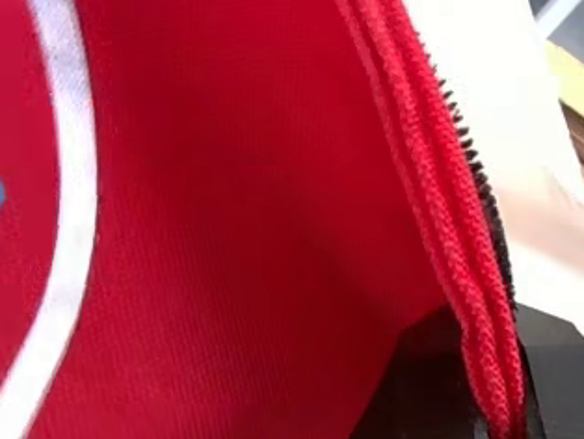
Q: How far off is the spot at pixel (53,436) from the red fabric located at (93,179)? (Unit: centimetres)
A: It comes to 3.7 cm.
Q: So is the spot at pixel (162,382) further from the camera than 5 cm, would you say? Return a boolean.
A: True
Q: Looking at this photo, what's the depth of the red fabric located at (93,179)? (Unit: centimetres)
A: The red fabric located at (93,179) sits about 11.2 cm away.
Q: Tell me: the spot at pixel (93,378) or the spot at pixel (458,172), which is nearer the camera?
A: That's the spot at pixel (458,172).
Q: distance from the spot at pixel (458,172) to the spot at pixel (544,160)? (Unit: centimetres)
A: It comes to 29.6 cm.
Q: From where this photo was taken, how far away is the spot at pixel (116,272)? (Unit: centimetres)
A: I'd estimate 10.7 cm.
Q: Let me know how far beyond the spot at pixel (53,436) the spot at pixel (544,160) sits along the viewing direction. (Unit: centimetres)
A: Around 24.0 cm deeper.
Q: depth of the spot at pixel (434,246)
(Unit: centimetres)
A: Roughly 6.8 cm.
